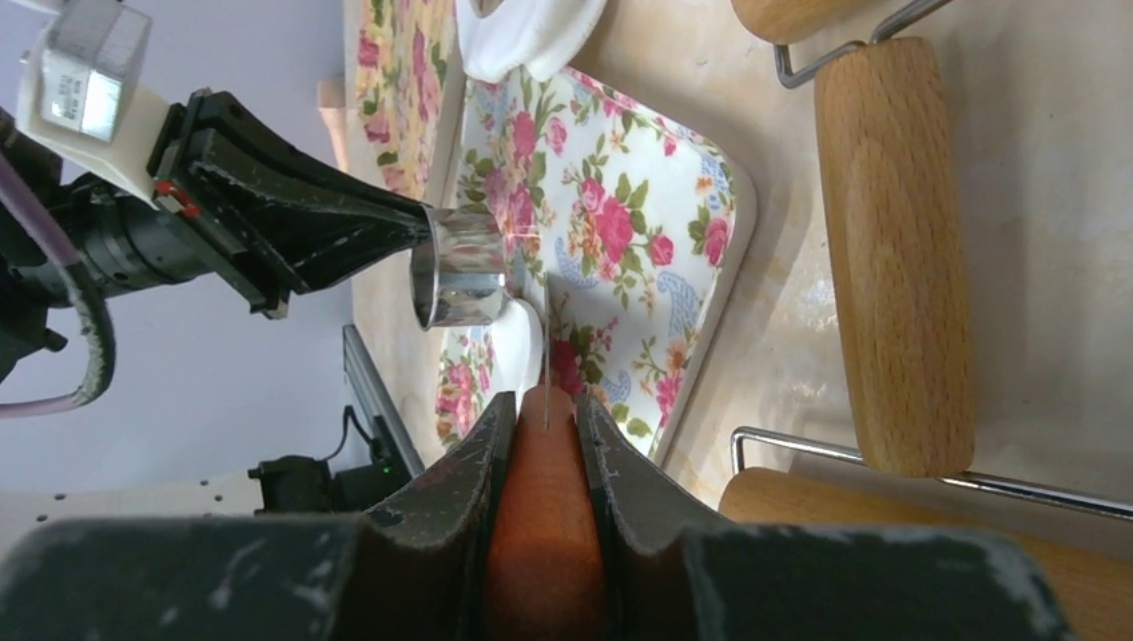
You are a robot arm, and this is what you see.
Q1. The brown wooden handle at pixel x=879, y=94 — how long is it?
A1. about 88 mm

Q2. Along the viewing direction, how far away is the floral tray at pixel x=619, y=199?
A2. about 236 mm

